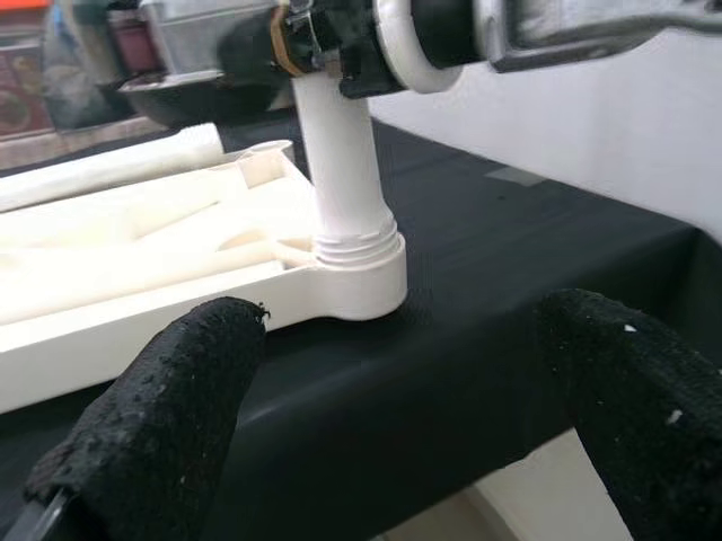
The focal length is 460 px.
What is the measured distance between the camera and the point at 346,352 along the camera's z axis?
25.2cm

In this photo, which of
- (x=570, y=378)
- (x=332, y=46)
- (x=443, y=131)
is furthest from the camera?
(x=443, y=131)

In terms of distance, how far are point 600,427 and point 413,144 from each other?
0.555m

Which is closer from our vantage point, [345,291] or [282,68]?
[282,68]

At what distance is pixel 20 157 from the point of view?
3.602 feet

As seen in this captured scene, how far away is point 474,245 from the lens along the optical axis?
0.336 metres

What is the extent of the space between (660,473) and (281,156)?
1.684 ft

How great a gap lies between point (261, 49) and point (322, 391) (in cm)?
16.4

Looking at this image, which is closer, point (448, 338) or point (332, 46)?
point (332, 46)

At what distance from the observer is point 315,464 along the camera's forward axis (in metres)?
0.239

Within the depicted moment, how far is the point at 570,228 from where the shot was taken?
34.0 cm

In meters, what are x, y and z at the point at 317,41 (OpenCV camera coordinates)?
(-0.019, -0.090, 0.177)

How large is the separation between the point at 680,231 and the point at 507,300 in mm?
143

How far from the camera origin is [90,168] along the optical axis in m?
0.468

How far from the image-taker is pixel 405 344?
25.3cm

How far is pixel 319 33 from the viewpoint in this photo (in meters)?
0.174

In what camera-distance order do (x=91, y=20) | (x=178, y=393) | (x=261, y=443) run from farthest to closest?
(x=91, y=20), (x=261, y=443), (x=178, y=393)

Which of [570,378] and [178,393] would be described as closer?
[178,393]

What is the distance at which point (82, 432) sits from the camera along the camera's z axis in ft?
0.187

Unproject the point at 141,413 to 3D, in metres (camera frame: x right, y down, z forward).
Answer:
(-0.029, 0.018, 0.060)

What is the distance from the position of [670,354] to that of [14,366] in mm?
273

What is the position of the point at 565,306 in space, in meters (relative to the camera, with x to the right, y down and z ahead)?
(0.039, 0.007, 0.090)

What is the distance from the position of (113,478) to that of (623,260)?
0.314m
